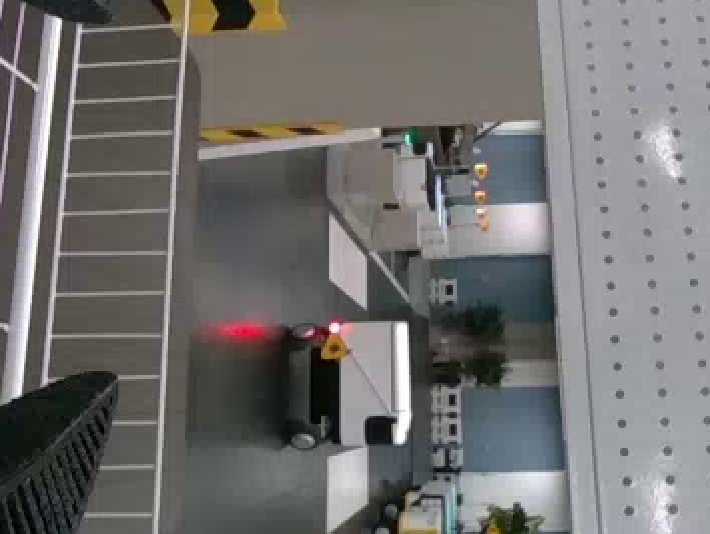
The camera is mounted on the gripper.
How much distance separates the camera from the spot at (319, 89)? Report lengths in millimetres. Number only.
2117
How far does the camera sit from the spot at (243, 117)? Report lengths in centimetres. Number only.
233.3
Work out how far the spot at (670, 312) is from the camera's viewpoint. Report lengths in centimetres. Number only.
46.6
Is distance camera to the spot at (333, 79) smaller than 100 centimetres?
no
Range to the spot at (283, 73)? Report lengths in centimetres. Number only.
202.5
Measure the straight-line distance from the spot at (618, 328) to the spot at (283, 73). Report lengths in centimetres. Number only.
168.2
